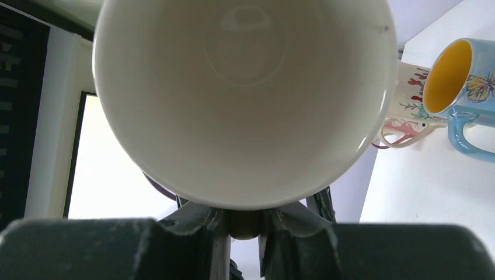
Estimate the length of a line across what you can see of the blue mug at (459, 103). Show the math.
Physical span ≈ 12.1 cm
Edges: (459, 39), (459, 150)
Apparent span = 150 − 39 = 111 px
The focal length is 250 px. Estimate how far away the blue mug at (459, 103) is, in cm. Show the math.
Distance from the camera = focal length × physical span / apparent span = 250 × 12.1 / 111 = 27.3 cm
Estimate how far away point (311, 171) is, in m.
0.083
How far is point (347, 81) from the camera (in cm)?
8.7
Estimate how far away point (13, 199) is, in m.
1.695
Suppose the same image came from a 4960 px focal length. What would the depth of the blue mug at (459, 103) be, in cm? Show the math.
Distance from the camera = focal length × physical span / apparent span = 4960 × 12.1 / 111 = 540.7 cm
